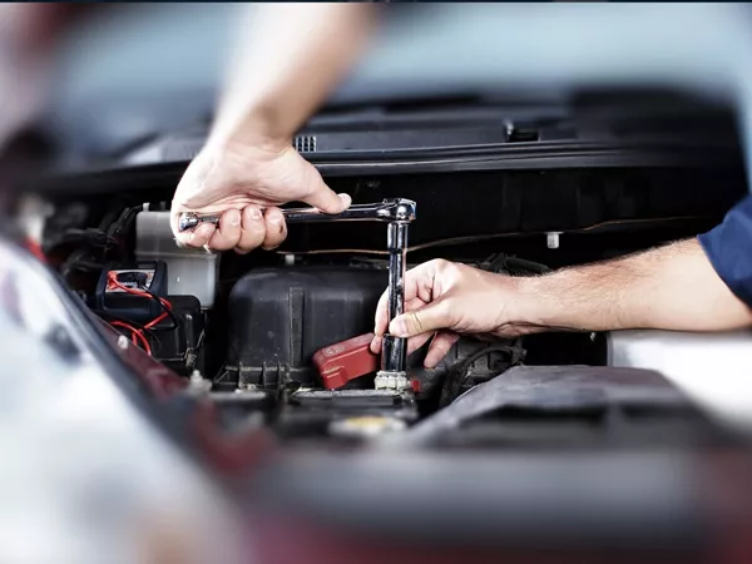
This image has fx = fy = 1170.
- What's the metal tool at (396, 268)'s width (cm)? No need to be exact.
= 19
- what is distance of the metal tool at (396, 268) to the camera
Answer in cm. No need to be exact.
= 108
